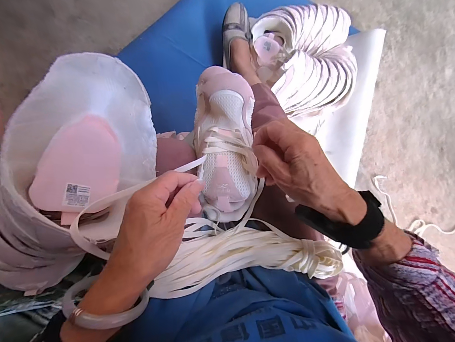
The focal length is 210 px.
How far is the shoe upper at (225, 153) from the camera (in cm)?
30.9
